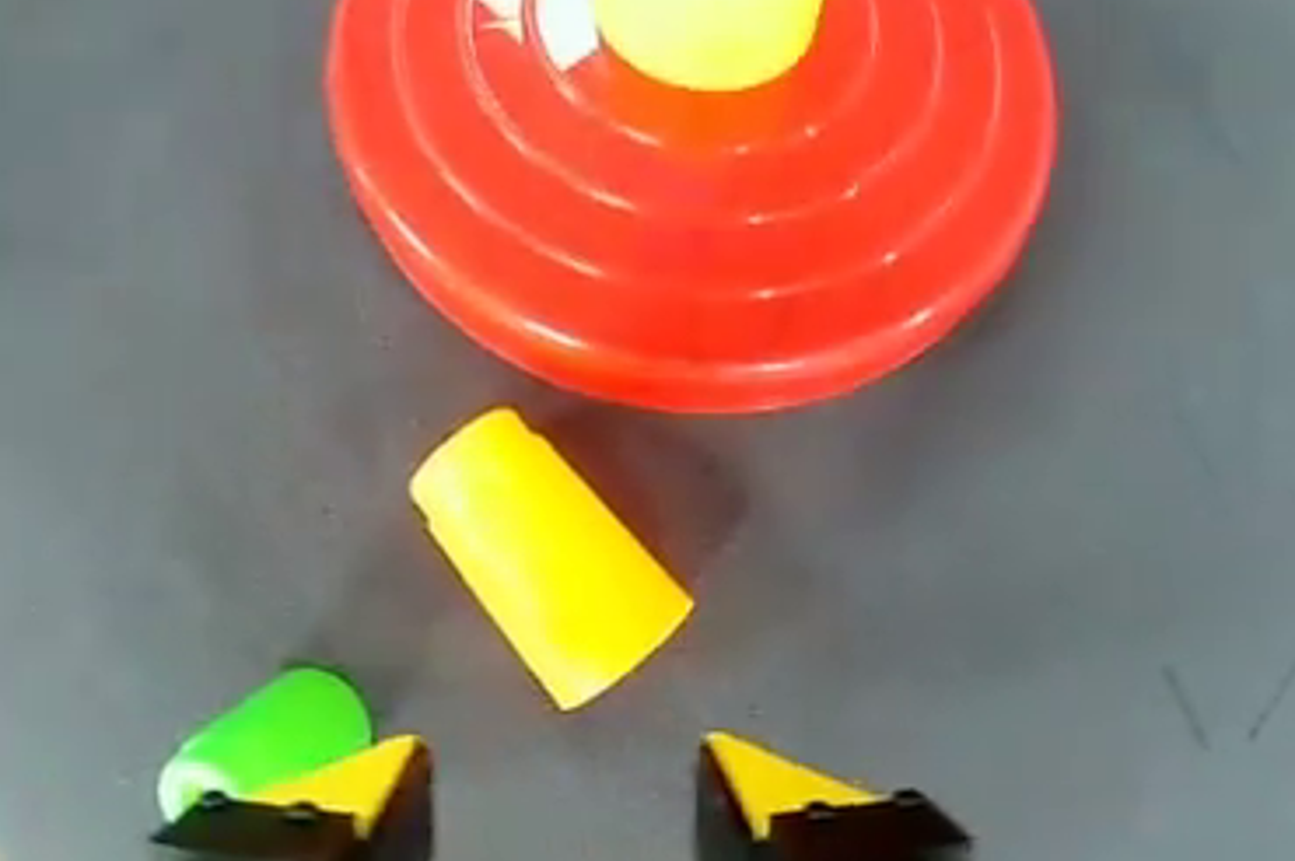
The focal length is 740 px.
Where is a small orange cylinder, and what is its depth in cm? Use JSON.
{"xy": [547, 558], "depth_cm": 13.1}
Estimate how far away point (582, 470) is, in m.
0.16
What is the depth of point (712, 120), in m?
0.13
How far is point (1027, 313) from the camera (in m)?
0.15
